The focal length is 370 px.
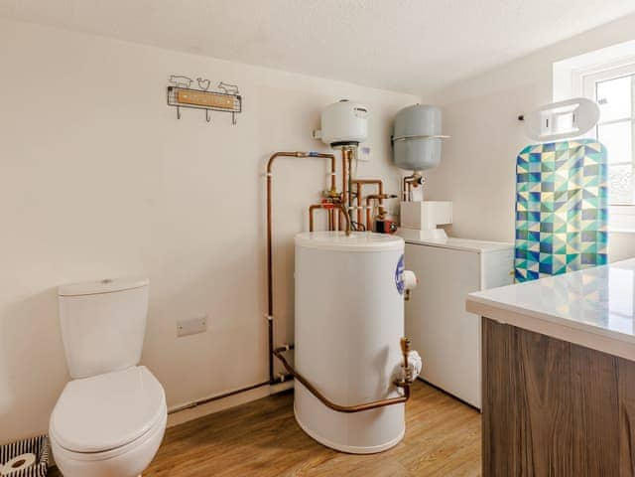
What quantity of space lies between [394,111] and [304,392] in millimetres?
2082

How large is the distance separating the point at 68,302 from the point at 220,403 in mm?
1043

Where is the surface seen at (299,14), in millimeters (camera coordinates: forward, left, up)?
(1652, 83, 1009)

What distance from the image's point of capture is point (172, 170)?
78.5 inches

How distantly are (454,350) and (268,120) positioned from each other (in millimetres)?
1832

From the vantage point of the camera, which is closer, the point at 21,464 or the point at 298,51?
the point at 21,464

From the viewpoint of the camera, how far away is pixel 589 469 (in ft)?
2.50

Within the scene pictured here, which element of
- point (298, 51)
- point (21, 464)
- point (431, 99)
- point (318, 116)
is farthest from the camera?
point (431, 99)

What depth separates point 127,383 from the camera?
1.59 meters

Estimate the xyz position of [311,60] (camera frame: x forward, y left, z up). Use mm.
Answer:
(2150, 38, 1046)

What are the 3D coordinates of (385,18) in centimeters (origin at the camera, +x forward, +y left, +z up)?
(170, -32, 102)

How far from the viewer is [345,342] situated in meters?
1.78

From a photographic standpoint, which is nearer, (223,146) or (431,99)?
(223,146)

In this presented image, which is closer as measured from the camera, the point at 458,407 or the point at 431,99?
the point at 458,407

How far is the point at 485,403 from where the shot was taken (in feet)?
3.21

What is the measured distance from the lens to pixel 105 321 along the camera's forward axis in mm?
1701

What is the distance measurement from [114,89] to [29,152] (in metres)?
0.49

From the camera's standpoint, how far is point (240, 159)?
2.19m

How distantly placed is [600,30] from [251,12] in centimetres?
175

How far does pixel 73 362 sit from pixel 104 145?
1.04 meters

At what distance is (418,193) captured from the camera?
2971 millimetres

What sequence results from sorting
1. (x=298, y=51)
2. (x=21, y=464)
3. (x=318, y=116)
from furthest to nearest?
(x=318, y=116), (x=298, y=51), (x=21, y=464)

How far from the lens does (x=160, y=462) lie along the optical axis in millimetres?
1756
